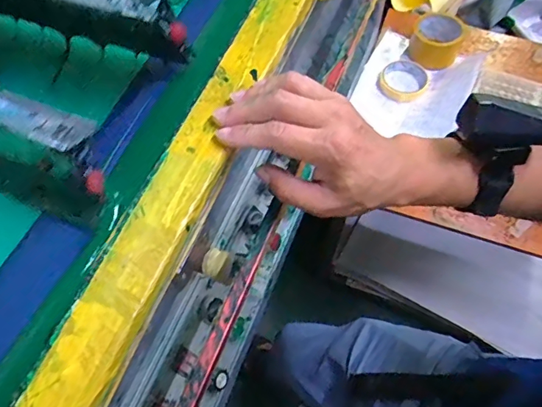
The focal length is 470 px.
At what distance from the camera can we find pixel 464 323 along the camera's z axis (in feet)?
3.695

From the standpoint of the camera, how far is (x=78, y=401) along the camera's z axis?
26.4 centimetres

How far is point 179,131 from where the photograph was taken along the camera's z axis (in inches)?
13.76

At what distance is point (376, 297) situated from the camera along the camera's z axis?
1219mm

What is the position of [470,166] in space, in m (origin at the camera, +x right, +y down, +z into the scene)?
(0.157, -0.029, 0.371)

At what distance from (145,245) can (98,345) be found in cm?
6.6

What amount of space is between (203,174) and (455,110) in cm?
60.9

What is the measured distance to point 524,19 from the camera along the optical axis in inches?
41.25

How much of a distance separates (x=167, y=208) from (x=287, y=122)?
104 mm

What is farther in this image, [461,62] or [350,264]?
[350,264]

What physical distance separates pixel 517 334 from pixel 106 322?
3.558 feet

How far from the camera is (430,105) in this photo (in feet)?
2.767

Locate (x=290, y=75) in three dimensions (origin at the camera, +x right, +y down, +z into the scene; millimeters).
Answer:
(14, -93, 342)

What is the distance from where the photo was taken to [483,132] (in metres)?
0.347

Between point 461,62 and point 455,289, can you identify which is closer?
point 461,62

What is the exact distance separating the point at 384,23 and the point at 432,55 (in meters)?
0.117

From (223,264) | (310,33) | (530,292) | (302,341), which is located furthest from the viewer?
(530,292)

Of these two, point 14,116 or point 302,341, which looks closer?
point 14,116

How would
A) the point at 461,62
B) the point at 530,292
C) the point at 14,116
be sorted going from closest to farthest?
the point at 14,116
the point at 461,62
the point at 530,292

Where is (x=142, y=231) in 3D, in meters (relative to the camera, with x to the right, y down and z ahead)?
(-0.085, 0.018, 0.311)

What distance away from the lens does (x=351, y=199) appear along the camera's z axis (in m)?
0.349

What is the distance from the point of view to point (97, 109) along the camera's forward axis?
0.444 metres

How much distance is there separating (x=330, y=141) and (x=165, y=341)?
282 mm
